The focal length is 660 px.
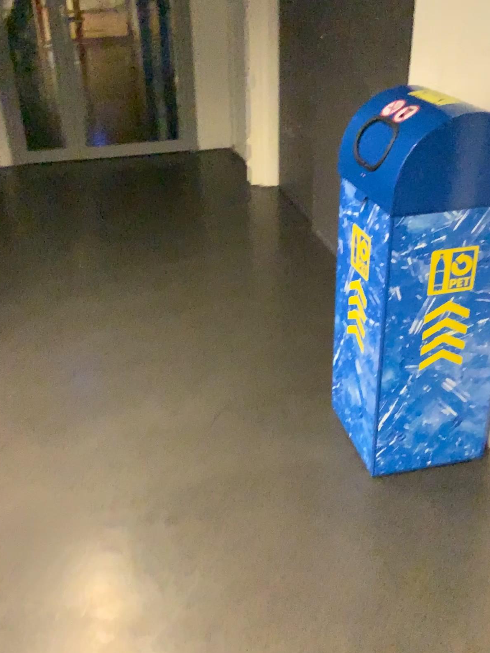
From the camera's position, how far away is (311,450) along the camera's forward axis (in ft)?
7.08

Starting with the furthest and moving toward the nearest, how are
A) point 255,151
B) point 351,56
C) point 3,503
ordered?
point 255,151, point 351,56, point 3,503

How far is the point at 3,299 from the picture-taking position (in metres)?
3.13

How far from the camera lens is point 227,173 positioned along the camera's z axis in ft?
15.8

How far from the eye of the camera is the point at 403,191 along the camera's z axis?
1591mm

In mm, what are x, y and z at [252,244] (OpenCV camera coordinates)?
(44, -461, 3650)

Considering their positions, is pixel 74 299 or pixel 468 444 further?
pixel 74 299

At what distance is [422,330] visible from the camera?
5.89ft

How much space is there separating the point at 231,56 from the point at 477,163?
11.5 feet

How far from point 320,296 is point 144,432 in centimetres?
117

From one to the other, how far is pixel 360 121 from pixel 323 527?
1128 millimetres

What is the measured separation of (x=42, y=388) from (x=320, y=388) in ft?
3.44

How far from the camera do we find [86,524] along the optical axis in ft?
6.21

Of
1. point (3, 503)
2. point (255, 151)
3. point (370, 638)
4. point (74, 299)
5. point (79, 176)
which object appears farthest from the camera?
point (79, 176)

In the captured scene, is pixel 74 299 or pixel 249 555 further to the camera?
pixel 74 299

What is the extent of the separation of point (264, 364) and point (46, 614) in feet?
4.10

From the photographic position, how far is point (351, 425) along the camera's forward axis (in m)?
1.97

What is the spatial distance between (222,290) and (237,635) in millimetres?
1824

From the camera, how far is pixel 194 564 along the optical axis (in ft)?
5.80

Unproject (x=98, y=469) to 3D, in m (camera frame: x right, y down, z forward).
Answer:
(-0.46, 0.45, 2.09)

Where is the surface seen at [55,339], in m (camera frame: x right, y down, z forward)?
(-0.81, 0.06, 2.80)

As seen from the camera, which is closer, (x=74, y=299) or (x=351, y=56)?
(x=351, y=56)

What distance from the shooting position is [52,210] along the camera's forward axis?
167 inches
